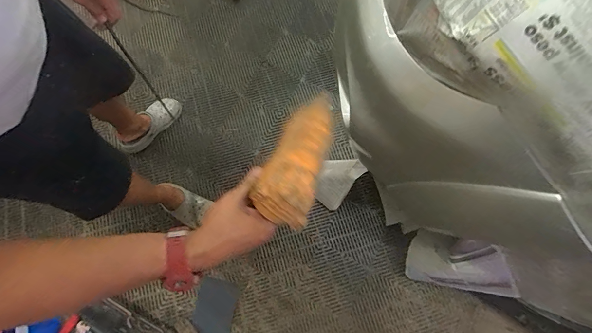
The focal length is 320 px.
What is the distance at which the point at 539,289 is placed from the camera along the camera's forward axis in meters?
0.819

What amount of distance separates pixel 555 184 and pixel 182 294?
44.61 inches

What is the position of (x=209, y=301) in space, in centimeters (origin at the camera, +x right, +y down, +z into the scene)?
(-31.7, 49.5, 118.0)

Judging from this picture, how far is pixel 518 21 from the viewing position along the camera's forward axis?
334mm

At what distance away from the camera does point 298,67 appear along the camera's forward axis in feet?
6.461

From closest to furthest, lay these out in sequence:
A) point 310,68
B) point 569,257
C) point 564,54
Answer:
point 564,54, point 569,257, point 310,68

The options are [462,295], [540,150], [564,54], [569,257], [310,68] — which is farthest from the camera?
[310,68]

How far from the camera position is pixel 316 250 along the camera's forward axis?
4.023ft

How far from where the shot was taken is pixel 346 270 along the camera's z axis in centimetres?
121.3

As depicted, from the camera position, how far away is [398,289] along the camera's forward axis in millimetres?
1181

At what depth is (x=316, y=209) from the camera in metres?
1.254

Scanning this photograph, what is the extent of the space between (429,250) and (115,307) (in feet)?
3.248

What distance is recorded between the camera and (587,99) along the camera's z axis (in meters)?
0.336

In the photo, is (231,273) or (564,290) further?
(231,273)

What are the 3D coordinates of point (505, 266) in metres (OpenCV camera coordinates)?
(0.541, 0.259, 0.834)

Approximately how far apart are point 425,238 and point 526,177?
22.81 inches

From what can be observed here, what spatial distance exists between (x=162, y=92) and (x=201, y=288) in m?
0.892

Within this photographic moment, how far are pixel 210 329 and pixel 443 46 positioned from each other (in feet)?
3.652

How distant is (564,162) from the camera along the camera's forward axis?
41.2cm

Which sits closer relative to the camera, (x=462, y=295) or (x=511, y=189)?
(x=511, y=189)

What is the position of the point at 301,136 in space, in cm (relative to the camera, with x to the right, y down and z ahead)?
(0.7, -3.9, 41.4)

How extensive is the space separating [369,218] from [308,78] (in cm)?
95.2

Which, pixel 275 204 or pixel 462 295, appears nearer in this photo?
pixel 275 204
